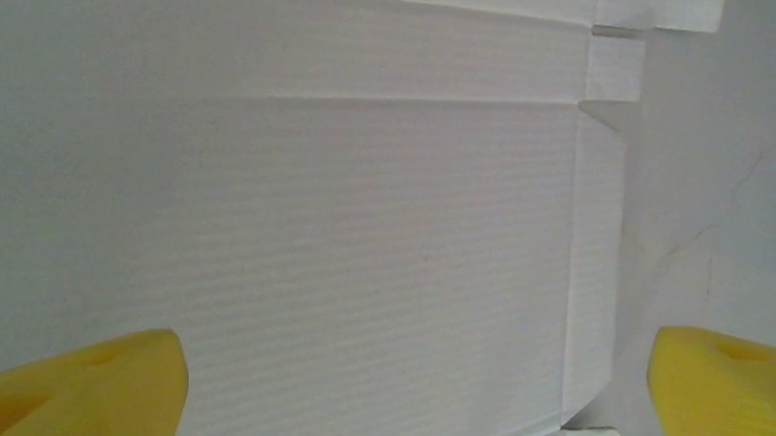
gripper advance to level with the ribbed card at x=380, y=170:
7.9 centimetres
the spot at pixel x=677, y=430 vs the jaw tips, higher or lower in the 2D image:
lower
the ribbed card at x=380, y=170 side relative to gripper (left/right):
left
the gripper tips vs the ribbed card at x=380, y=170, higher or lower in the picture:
lower
